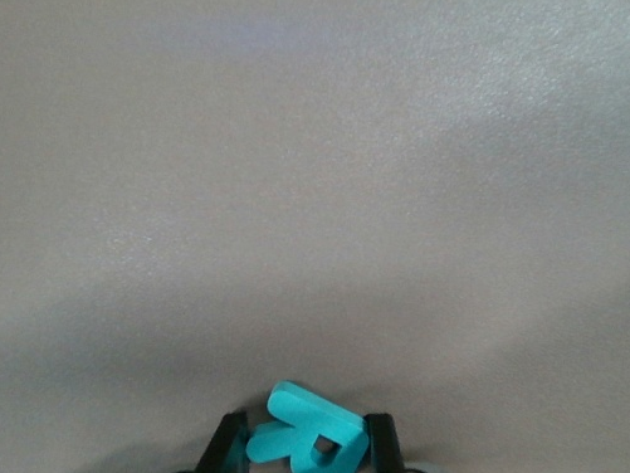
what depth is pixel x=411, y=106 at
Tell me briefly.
Estimated at 14.7 centimetres.
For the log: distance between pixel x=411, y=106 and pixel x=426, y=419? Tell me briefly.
Around 9.8 centimetres.
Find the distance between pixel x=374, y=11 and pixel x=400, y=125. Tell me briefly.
Roughly 3.4 centimetres in a straight line.
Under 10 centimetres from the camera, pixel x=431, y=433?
no
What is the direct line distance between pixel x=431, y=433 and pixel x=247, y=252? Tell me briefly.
Best guess: 8.3 centimetres.
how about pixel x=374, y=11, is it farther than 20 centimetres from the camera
no
